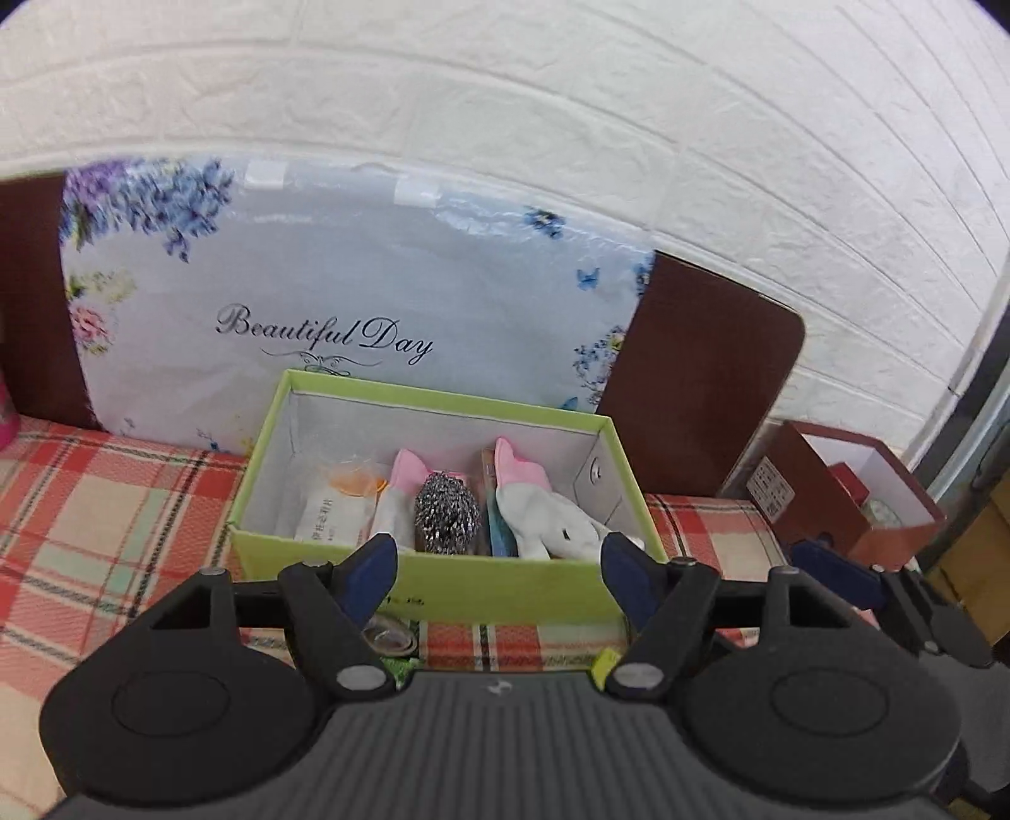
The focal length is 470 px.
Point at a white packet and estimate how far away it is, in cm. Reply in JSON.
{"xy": [332, 509], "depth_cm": 33.7}
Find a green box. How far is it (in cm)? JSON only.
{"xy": [442, 593], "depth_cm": 28.1}
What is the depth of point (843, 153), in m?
0.300
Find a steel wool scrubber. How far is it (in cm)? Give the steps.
Position in the image: (447, 513)
Edge pixels: (415, 513), (479, 513)
Span in pixels = 479 − 415 = 64 px
Actual span ≈ 4.3 cm
Distance = focal length × actual span / span in pixels = 470 × 4.3 / 64 = 31.6 cm
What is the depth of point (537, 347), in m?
0.367
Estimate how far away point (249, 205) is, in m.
0.262
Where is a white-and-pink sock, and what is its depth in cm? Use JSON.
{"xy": [543, 508], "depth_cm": 34.4}
